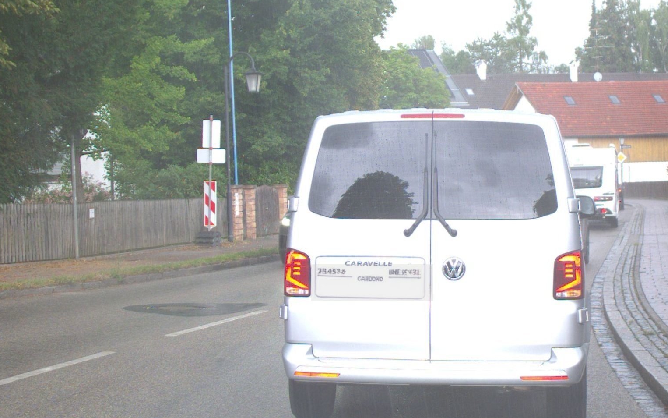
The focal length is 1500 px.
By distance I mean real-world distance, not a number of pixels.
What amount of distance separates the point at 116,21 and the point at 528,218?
55.8 ft

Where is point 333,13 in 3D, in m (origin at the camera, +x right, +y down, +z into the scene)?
(-0.01, -5.51, 42.60)

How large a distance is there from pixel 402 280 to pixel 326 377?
70cm

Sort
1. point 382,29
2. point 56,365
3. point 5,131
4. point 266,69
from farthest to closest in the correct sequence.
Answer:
point 382,29 > point 266,69 > point 5,131 > point 56,365

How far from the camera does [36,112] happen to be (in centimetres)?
2482

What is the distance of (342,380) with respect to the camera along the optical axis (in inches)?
339

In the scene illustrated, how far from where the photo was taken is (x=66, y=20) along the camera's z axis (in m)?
24.3

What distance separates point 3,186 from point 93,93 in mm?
2279

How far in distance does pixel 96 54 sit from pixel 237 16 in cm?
1811

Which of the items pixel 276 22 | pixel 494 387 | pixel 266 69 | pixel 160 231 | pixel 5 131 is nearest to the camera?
pixel 494 387

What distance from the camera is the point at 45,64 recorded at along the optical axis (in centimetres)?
2460

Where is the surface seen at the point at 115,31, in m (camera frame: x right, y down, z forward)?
(-3.64, -2.94, 25.06)

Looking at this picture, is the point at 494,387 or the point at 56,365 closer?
the point at 494,387

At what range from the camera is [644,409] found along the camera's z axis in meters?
10.1

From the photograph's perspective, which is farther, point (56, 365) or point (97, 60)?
point (97, 60)

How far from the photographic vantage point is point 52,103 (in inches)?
983

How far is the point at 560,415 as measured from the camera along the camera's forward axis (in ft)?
27.5

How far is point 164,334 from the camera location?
14791 mm

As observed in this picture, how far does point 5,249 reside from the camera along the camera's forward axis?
24438mm

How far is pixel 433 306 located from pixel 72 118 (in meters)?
18.1

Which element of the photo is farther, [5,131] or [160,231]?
[160,231]

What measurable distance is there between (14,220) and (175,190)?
11743mm

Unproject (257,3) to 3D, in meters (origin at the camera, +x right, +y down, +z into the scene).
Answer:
(-2.26, -6.04, 44.47)
